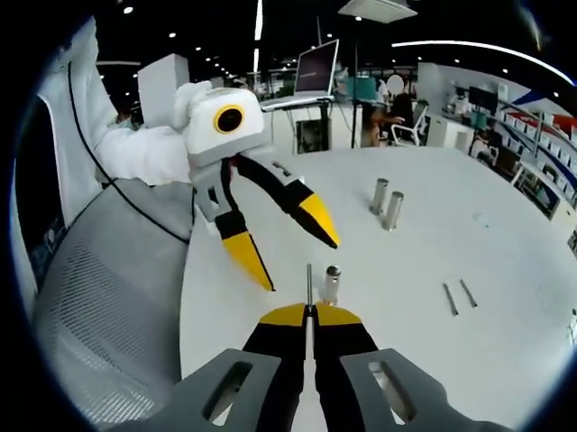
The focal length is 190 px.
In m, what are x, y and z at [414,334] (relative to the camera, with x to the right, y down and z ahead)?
(0.127, 0.127, 0.157)

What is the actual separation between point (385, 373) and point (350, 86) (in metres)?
2.08

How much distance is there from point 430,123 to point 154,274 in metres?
3.90

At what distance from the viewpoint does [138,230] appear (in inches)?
8.23

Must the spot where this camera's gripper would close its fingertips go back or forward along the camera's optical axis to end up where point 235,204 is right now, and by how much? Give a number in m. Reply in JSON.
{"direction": "forward", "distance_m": 0.027}

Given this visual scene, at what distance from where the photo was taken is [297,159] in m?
0.54

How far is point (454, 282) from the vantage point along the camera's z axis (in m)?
0.20

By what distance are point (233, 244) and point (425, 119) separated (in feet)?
12.69

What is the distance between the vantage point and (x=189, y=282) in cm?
22.8

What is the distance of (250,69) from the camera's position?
347.5cm

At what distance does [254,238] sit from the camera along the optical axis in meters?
0.29

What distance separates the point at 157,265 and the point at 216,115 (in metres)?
0.23

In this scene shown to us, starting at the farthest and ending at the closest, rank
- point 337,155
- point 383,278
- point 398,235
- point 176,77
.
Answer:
point 176,77
point 337,155
point 398,235
point 383,278

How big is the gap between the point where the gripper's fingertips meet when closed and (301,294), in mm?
93

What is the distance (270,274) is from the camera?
24.0 centimetres

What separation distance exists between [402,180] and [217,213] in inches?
17.47

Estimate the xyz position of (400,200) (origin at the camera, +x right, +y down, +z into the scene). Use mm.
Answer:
(150, -30, 256)

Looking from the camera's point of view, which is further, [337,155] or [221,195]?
[337,155]

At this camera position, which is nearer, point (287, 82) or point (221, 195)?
point (221, 195)

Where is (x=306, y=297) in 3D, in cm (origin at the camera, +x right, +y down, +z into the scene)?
(0.8, 9.0, 21.1)

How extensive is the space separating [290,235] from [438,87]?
19.280 ft

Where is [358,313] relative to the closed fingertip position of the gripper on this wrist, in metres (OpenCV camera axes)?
(0.062, 0.043, 0.064)

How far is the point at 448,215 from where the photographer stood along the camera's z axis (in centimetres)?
31.2

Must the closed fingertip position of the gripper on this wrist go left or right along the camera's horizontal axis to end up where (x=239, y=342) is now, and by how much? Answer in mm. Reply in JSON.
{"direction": "left", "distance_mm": 68}

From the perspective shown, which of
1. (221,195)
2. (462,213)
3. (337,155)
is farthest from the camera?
(337,155)

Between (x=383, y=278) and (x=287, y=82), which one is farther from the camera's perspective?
(x=287, y=82)

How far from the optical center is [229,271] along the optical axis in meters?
0.24
